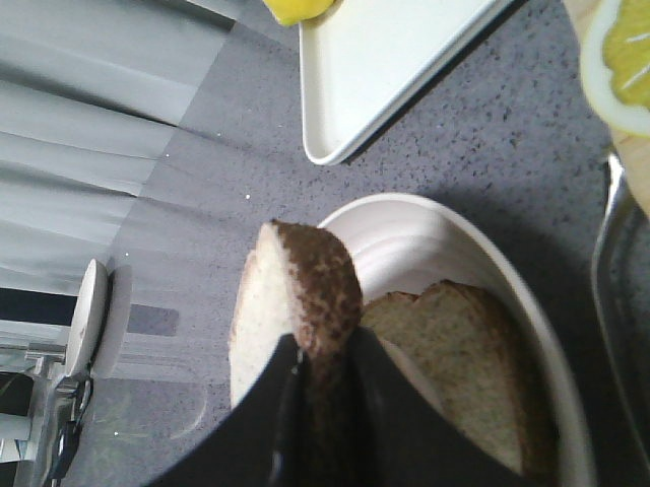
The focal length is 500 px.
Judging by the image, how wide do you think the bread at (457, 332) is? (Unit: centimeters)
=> Maybe 3.4 cm.
